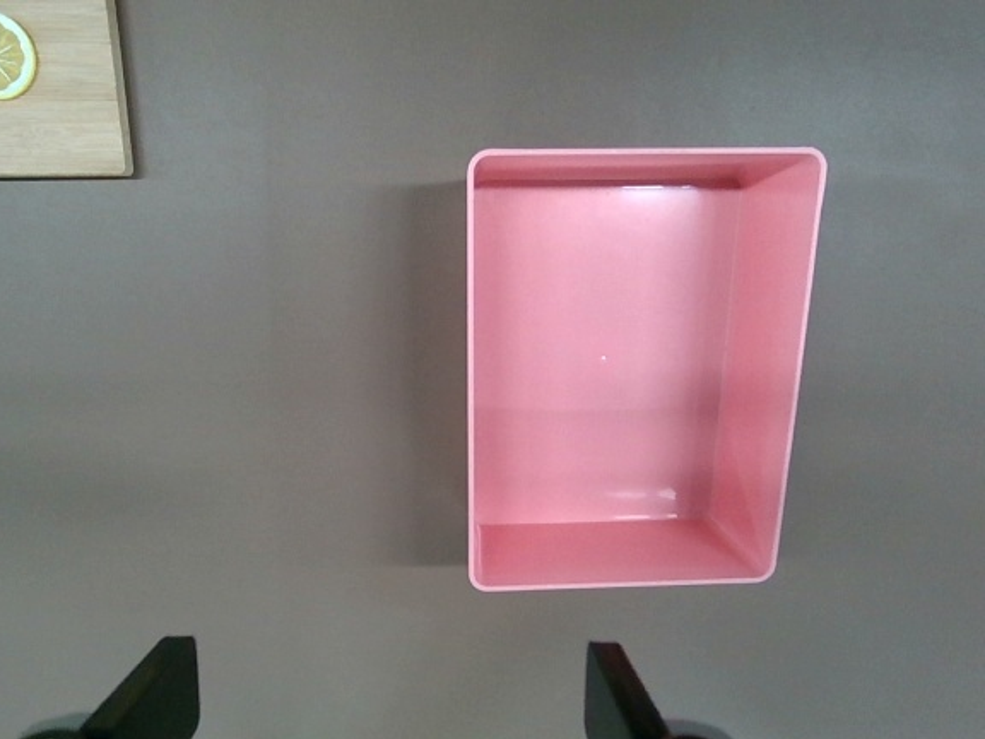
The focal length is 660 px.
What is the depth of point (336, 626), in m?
0.626
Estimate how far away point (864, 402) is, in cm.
58.5
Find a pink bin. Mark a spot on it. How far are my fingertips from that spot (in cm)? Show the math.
Where the fingertips would meet: pixel (398, 654), depth ≈ 16.4 cm
Pink bin: pixel (640, 277), depth ≈ 55.2 cm
Forward = object depth − fingertip depth = 55.2 − 16.4 = 38.8 cm
Right of the fingertips ≈ 17.6 cm
Down from the fingertips ≈ -17.3 cm
Straight-line distance = √(forward² + right² + down²) = √(38.8² + 17.6² + (-17.3)²) = 46.0 cm
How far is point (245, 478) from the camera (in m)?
0.585
